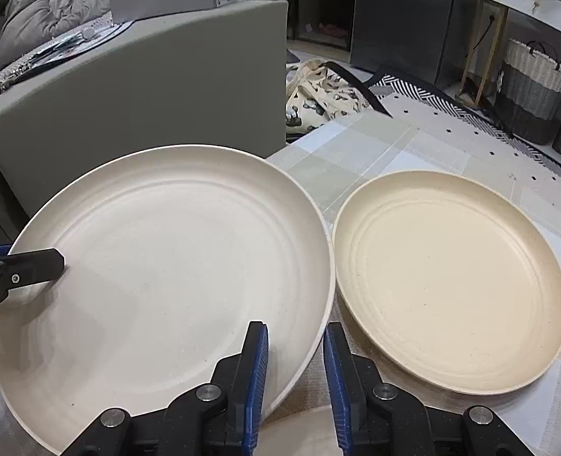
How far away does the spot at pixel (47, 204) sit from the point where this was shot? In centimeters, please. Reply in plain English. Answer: Approximately 16.7 cm.
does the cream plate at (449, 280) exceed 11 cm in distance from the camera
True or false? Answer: True.
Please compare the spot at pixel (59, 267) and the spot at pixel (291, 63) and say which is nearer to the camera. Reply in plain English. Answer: Closer: the spot at pixel (59, 267)
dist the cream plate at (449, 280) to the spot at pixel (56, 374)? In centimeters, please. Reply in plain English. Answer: Estimated: 25.7 cm.
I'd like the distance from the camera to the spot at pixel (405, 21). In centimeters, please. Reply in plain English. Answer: 118.8 cm or so.
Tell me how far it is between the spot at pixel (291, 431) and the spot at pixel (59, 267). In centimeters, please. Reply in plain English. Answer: Approximately 16.0 cm.
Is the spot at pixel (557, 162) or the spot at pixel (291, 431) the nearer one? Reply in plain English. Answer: The nearer one is the spot at pixel (291, 431).
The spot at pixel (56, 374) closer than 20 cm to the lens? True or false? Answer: True.
